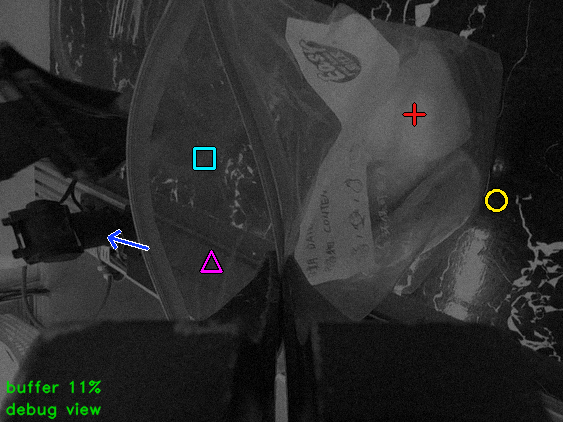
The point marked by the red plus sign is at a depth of 9.6 in.
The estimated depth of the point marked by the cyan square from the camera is 18.2 in.
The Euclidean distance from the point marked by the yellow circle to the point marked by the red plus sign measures 4.4 in.
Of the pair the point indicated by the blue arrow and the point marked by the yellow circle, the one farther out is the point indicated by the blue arrow.
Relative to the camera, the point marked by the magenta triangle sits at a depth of 18.9 in.
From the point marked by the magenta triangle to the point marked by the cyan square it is 5.6 in.
